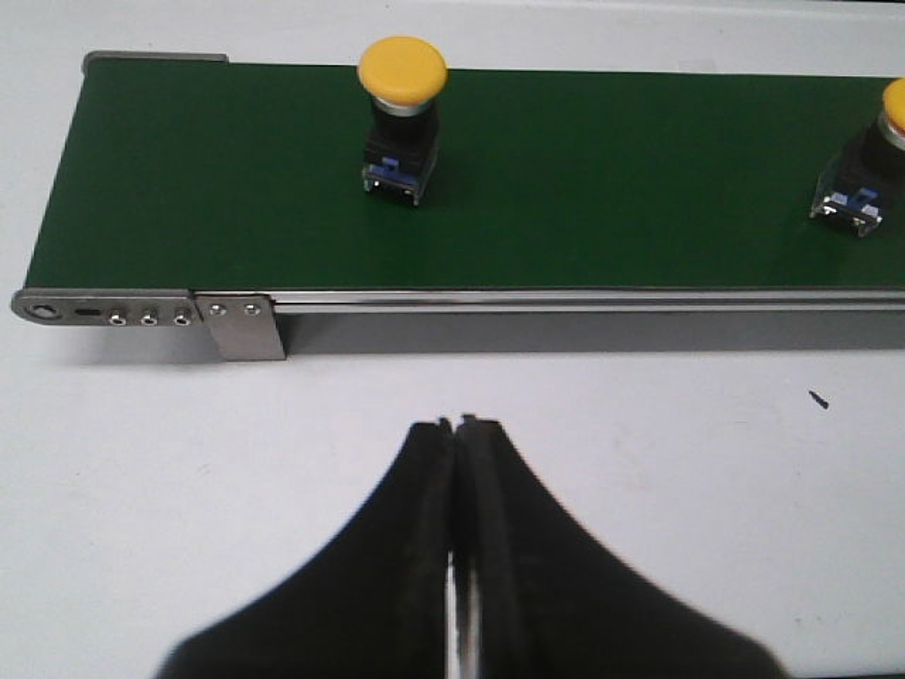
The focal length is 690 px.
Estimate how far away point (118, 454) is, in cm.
35.0
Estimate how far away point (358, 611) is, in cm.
6.5
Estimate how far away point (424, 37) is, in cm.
51.3
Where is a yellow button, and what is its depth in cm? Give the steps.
Pixel: (400, 70)
Endpoints: (358, 71), (446, 71)
Size in the image = 446 - 358 = 88 px
Physical size: about 3.9 cm
Depth = focal length * physical size / size in the image = 690 * 3.9 / 88 = 30.6 cm
